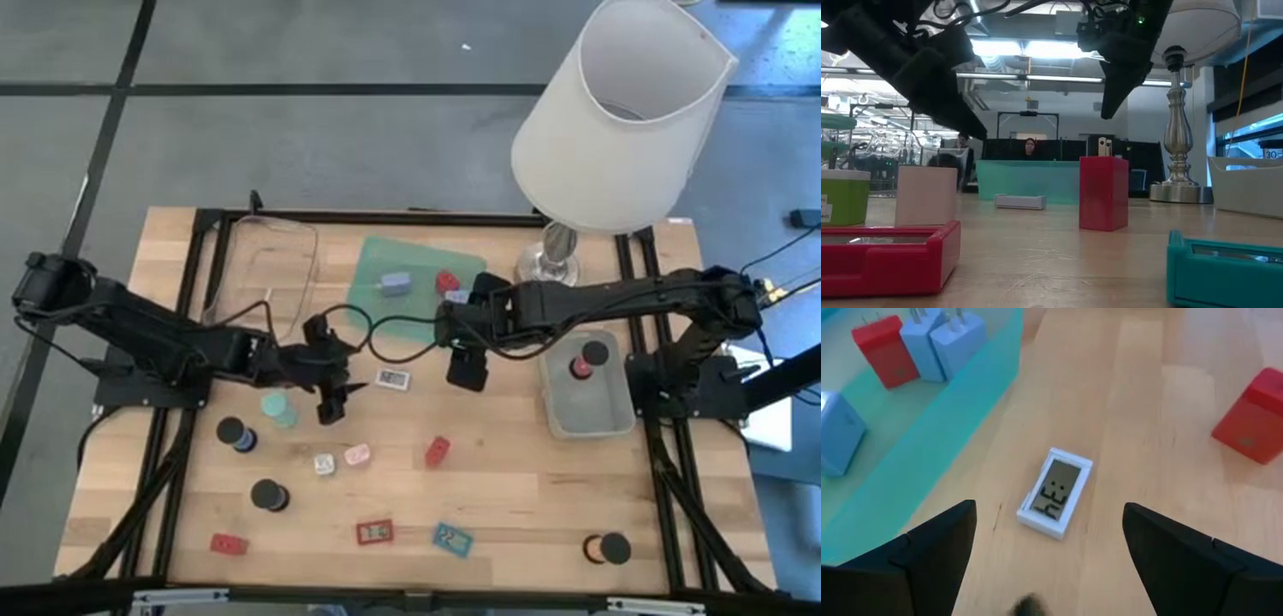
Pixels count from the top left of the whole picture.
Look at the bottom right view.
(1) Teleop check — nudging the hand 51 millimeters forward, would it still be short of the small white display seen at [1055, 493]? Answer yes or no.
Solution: yes
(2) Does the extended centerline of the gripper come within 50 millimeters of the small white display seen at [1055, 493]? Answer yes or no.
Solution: yes
